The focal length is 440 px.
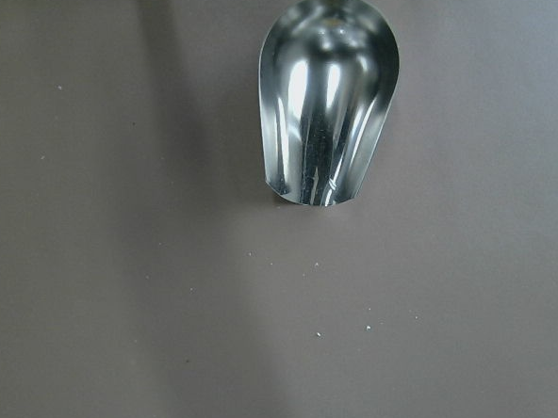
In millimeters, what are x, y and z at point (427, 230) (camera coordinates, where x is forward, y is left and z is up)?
(337, -116, -17)

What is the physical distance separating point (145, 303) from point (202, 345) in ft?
0.185

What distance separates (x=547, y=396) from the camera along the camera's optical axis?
1.098 ft

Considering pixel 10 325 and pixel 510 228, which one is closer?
pixel 510 228

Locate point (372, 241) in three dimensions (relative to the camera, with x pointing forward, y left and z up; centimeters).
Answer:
(34.0, -7.3, -2.5)

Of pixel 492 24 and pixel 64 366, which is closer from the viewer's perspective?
pixel 492 24

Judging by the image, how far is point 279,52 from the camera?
30.7 cm

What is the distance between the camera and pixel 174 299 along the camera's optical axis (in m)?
0.349

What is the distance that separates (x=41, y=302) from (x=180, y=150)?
0.167m

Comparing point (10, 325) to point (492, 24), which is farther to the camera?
point (10, 325)

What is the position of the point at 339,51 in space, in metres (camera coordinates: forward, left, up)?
(0.310, -0.043, 0.113)

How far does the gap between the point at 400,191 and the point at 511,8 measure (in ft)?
0.539

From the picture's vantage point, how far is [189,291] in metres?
0.348

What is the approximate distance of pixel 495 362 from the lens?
1.104 ft

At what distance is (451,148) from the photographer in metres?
0.335

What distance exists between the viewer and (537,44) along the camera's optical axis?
0.330 meters

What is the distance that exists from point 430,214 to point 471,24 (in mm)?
150

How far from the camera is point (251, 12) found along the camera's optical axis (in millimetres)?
342

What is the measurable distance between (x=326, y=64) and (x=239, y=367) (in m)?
0.242

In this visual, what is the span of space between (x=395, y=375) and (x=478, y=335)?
0.072 meters

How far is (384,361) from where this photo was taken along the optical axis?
0.341 m
